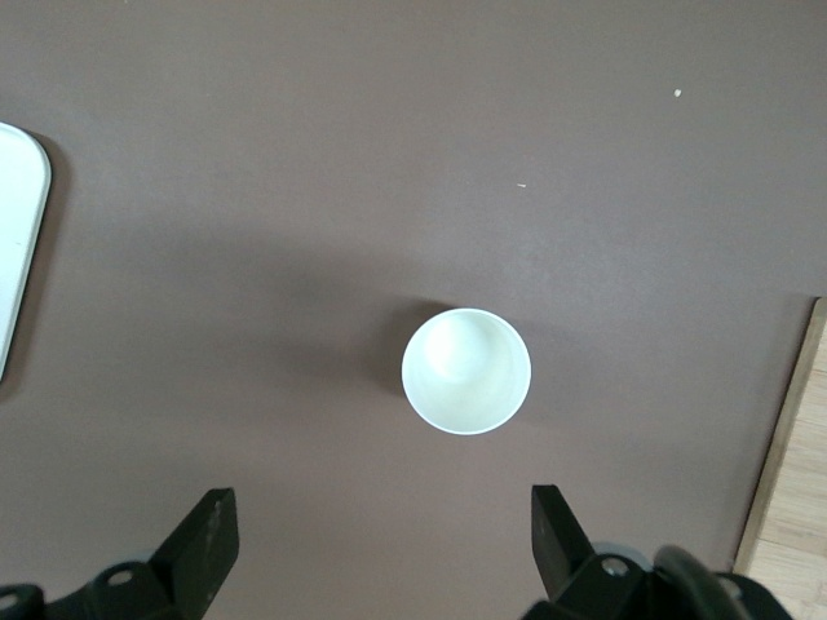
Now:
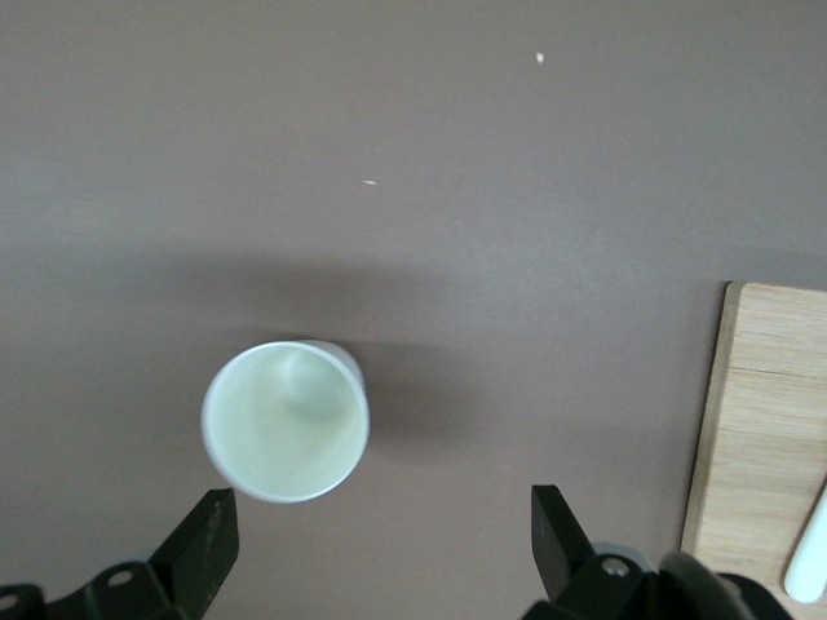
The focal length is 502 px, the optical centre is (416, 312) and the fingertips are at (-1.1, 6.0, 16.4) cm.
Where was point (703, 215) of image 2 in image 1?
[802, 238]
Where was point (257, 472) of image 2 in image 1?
[428, 409]
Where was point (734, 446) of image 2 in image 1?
[808, 436]
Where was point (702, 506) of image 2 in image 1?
[774, 483]
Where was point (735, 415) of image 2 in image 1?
[813, 410]
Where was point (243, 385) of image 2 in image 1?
[418, 344]
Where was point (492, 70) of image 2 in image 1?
[636, 100]
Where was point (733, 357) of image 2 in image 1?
[816, 360]
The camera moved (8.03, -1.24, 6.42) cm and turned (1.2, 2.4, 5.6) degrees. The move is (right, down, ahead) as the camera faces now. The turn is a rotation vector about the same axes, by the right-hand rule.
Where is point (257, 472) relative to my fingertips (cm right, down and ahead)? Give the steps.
Match in image 1: (428, 409)
Lens distortion: small
With the camera's turn undone = (428, 409) rotated by (-1.2, -2.4, -5.6) degrees = (417, 419)
Shift in x = 417 − 257 = 160 px
Pixels from centre = 417 − 416 = 1 px
Depth = (focal length × move right − pixels from centre × move ahead) ÷ shift = (502 × 8.03 − 1 × 6.42) ÷ 160 = (4031.06 − 6.42) ÷ 160 = 4024.64 ÷ 160 = 25.2 cm
Right of the camera = (x − centre x) × depth ÷ focal length = (257 − 416) × 25.2 ÷ 502 = -8.0 cm
Down from the camera = (y − centre y) × depth ÷ focal length = (472 − 312) × 25.2 ÷ 502 = 8.0 cm
Offset = (right, down, depth) − fingertips = (-8.0, 8.0, 25.2) − (-1.1, 6.0, 16.4) = (-6.9, 2.0, 8.8) cm
Between the fingers? no
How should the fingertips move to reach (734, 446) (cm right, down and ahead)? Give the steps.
Match in image 1: (808, 436)
Lens distortion: small
With the camera's turn undone = (808, 436) rotated by (-1.2, -2.4, -5.6) degrees = (787, 406)
Shift in x = 787 − 734 = 53 px
Pixels from centre = 787 − 416 = 371 px
Depth = (focal length × move right − pixels from centre × move ahead) ÷ shift = (502 × 8.03 − 371 × 6.42) ÷ 53 = (4031.06 − 2381.82) ÷ 53 = 1649.24 ÷ 53 = 31.1 cm
Right of the camera ≈ 20.0 cm
Down from the camera ≈ 8.4 cm
Offset = (right, down, depth) − fingertips = (20.0, 8.4, 31.1) − (-1.1, 6.0, 16.4) = (21.1, 2.4, 14.7) cm
Between the fingers? no
